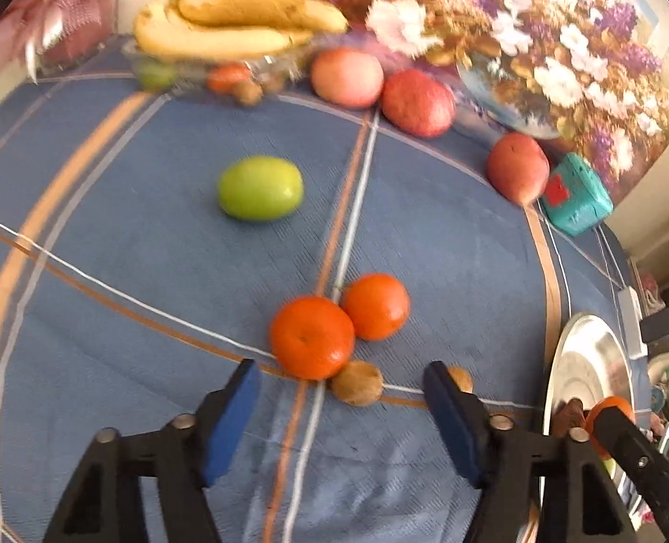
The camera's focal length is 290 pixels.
<question>Please tell me the depth of pixel (512,151) as seen from the camera.</question>
<answer>Pixel (512,151) sits about 240 mm away.</answer>
<question>Who is nearer to the camera, pixel (464,450) or pixel (337,336)?</question>
<answer>That's pixel (464,450).</answer>
<question>Depth estimate for pixel (365,241), please.</question>
<answer>Maybe 190 mm.</answer>
